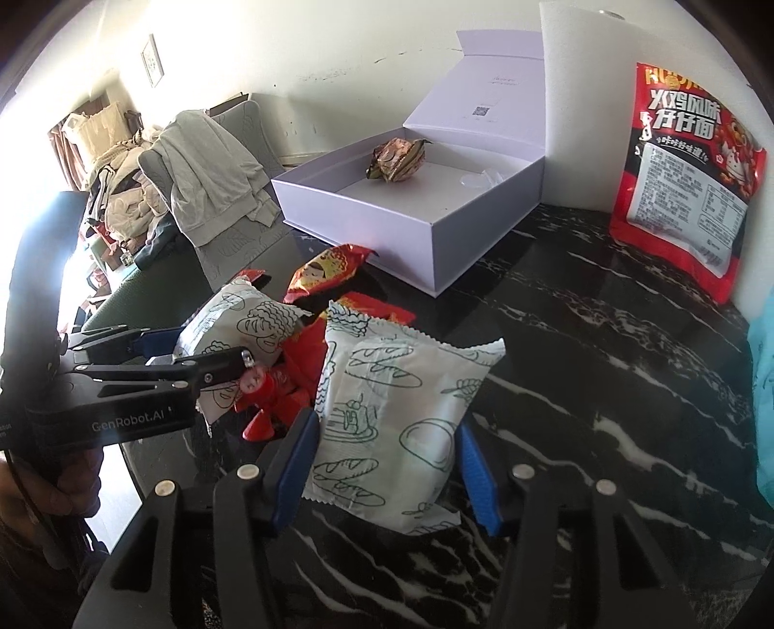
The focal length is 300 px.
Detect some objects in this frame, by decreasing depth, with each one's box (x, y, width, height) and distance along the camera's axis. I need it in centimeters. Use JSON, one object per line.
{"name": "gray chair", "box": [139, 100, 149, 191], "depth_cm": 74.4}
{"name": "gray sweatshirt", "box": [152, 110, 128, 137], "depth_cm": 66.9}
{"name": "lavender cardboard box", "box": [273, 30, 272, 266], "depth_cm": 32.9}
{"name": "white foam sheet", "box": [338, 143, 192, 81], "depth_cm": 31.2}
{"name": "brown snack packet", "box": [366, 137, 62, 45], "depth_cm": 29.8}
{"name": "red snack packet", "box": [283, 244, 89, 59], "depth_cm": 21.2}
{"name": "red snack packet", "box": [281, 292, 135, 107], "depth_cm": 16.9}

